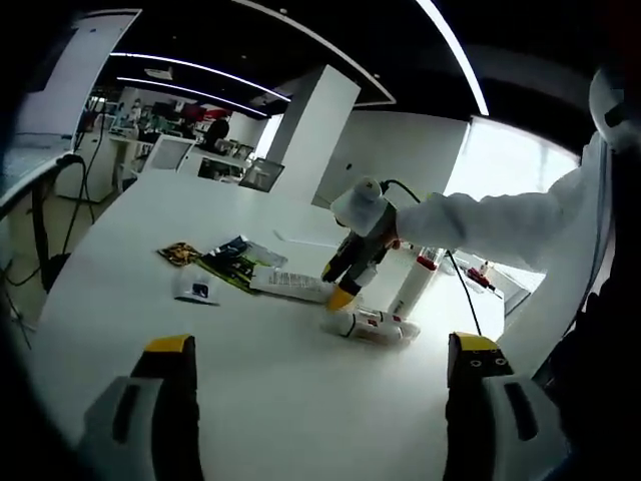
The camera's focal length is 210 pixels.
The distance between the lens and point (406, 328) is 304 mm.
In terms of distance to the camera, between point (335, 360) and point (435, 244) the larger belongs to point (435, 244).
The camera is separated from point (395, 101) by 2883 mm.
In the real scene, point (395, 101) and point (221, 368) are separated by 3918 mm, point to point.
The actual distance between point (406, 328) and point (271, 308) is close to 214 mm.
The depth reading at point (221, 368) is 153 mm.
